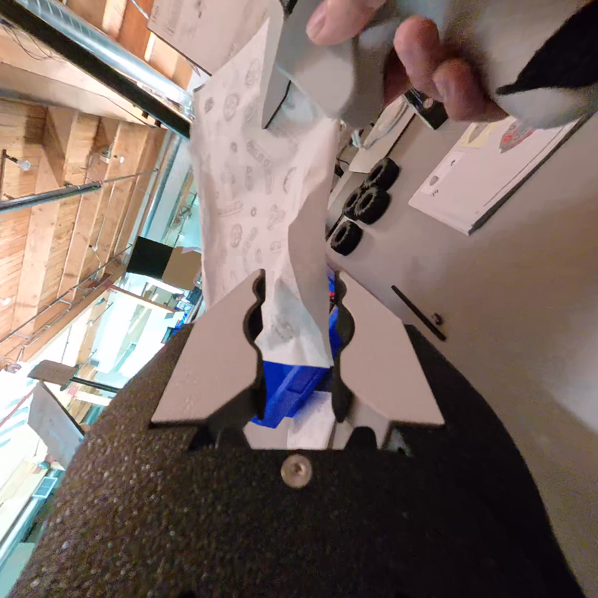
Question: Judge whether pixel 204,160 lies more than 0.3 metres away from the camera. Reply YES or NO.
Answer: NO

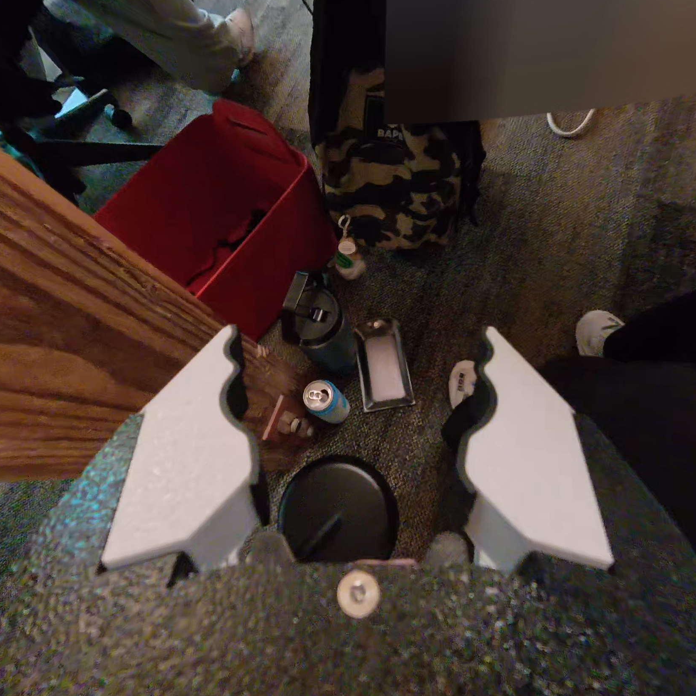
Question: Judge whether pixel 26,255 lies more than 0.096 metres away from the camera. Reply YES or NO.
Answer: YES

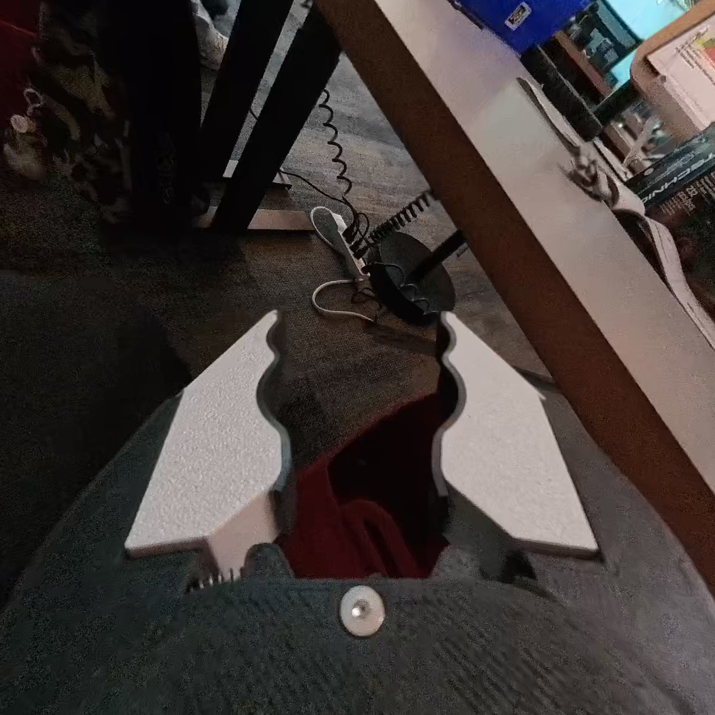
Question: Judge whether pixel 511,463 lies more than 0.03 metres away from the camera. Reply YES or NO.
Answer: YES

